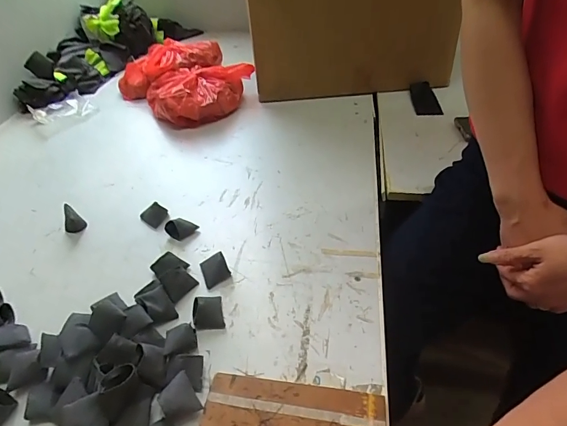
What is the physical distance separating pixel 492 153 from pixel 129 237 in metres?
0.514

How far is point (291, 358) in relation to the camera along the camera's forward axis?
433 mm

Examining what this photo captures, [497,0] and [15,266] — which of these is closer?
[497,0]

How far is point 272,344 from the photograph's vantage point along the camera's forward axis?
0.446 m

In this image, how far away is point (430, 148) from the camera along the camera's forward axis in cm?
71.6

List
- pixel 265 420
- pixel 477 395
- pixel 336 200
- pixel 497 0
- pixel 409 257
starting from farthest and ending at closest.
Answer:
1. pixel 477 395
2. pixel 336 200
3. pixel 409 257
4. pixel 497 0
5. pixel 265 420

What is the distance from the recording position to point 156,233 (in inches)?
23.71

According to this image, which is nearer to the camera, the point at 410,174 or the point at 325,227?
the point at 325,227

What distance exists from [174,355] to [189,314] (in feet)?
0.214

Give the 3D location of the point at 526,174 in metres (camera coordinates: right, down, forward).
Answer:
(0.263, -0.042, 0.417)

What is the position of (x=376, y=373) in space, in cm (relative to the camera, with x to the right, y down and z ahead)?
(10.0, 17.1, 41.2)

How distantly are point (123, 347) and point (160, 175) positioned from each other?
367 millimetres

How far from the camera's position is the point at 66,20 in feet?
3.755

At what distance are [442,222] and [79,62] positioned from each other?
987mm

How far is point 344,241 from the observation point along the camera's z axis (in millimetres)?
564

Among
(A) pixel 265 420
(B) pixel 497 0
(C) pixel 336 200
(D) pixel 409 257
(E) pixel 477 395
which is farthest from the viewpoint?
(E) pixel 477 395

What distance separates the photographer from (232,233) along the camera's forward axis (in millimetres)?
591

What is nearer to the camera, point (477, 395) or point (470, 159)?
point (470, 159)

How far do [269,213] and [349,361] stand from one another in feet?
0.871

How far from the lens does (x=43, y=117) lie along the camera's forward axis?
0.899 meters

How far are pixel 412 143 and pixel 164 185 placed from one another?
0.470 meters

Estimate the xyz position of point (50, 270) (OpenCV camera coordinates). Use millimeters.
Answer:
(-337, 82, 558)

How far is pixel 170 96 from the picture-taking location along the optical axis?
2.690 feet
